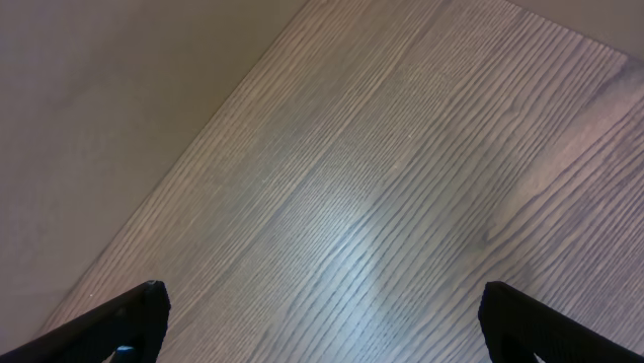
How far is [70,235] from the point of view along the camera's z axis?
1.337ft

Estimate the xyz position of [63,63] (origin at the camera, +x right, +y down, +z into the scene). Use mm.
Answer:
(-229, -104, 285)

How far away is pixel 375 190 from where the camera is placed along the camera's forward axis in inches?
15.59

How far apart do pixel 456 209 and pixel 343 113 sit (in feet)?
0.592

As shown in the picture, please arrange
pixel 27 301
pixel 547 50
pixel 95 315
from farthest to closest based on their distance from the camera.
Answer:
pixel 27 301 → pixel 547 50 → pixel 95 315

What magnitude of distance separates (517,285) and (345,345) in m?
0.194

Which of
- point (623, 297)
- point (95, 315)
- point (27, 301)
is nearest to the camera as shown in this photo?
point (95, 315)

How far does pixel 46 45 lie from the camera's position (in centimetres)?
26.7

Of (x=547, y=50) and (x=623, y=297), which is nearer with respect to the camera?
(x=623, y=297)

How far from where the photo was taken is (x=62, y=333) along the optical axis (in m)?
0.063

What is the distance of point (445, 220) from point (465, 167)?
0.214ft

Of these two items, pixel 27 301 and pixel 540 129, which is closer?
pixel 540 129

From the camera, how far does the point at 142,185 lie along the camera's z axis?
1.475 feet

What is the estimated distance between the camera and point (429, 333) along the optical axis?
35.1 cm

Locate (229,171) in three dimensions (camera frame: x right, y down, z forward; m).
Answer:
(-0.126, -0.013, 0.447)

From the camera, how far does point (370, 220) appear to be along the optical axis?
1.279 feet

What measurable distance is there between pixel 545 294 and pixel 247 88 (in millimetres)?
436

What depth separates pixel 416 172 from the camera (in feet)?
1.275

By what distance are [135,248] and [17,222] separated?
0.139 metres

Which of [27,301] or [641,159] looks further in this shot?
[27,301]

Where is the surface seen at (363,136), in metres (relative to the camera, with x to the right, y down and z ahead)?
(0.052, -0.057, 0.414)

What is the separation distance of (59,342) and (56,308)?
0.548m

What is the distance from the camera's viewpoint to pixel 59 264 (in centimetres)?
42.2
